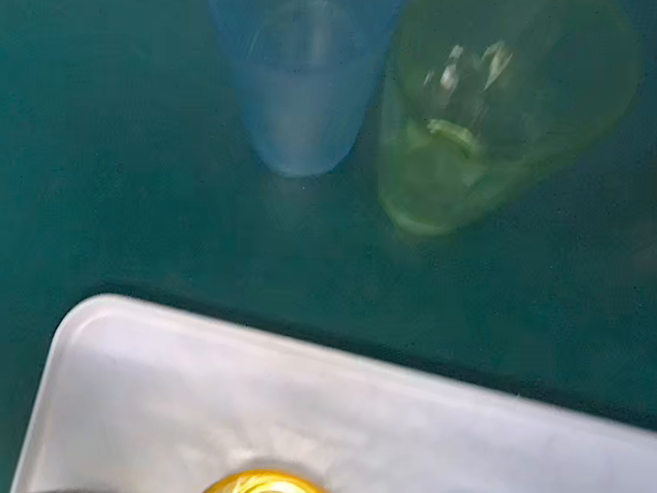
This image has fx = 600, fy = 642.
How far does the spot at <199, 53> lie from the point of view of this shot?
Answer:
15.6 inches
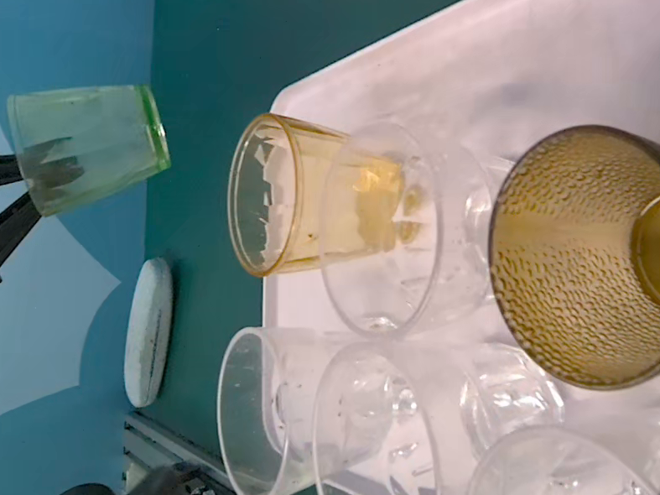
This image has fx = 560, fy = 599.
How far does the spot at <101, 454> lie from the point of view of this shot?
Answer:
32.7 inches
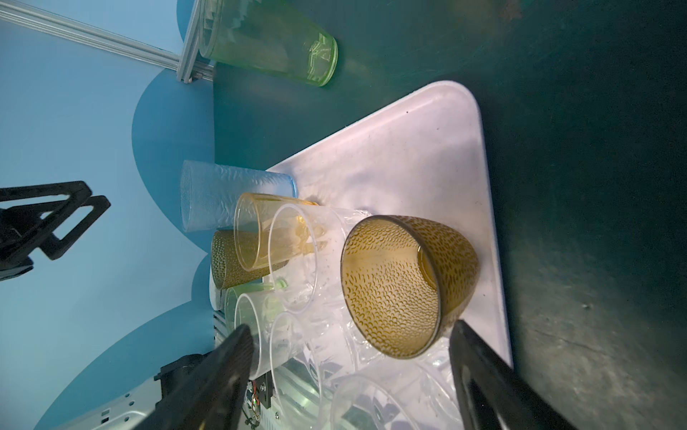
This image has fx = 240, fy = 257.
How far does the spot at <386, 307> lie from the point of view of this shot?
Answer:
6.8 inches
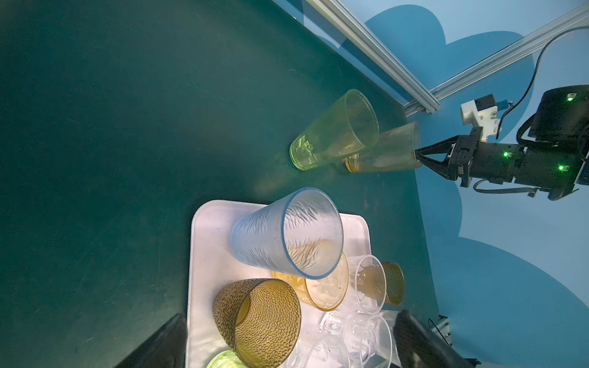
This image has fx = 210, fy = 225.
How far does the spot at <88, 167> lie from the point of view of this shot?
Answer:
8.3 inches
